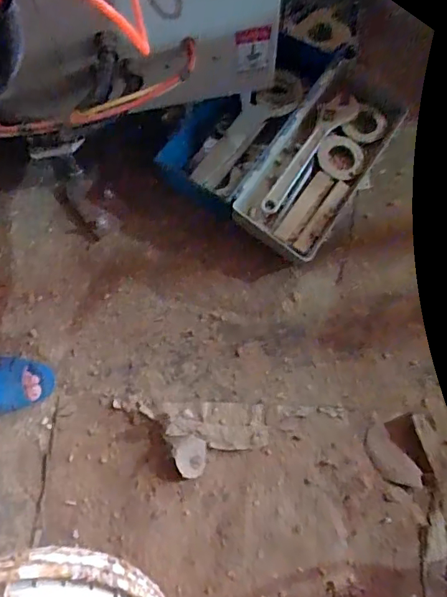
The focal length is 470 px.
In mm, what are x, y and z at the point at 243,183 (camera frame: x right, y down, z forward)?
(33, -190, 781)

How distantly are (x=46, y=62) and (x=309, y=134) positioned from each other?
453 mm

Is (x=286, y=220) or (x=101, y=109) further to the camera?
(x=286, y=220)

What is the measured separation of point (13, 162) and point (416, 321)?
0.689 metres

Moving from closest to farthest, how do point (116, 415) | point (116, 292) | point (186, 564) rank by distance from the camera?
1. point (186, 564)
2. point (116, 415)
3. point (116, 292)

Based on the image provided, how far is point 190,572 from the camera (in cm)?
65.8

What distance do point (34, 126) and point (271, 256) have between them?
411 millimetres

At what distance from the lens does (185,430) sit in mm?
713

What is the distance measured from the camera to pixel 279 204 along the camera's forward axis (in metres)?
0.808

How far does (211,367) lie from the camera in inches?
30.09

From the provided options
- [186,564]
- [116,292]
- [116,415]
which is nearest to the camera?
[186,564]

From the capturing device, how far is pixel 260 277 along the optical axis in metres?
0.813

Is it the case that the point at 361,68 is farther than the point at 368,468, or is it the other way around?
the point at 361,68

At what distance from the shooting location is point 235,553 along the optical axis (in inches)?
26.09

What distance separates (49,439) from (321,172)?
2.057 ft

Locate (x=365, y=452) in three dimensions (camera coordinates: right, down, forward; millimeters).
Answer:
(210, 228, 703)

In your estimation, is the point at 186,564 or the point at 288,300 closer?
the point at 186,564

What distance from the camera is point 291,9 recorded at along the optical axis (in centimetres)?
91.8

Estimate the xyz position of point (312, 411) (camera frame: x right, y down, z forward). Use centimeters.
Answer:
(13.8, 17.5, 73.1)

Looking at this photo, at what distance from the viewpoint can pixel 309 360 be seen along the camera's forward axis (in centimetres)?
76.8

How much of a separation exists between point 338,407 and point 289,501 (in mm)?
158

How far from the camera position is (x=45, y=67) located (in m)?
0.749

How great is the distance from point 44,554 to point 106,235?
0.533 meters
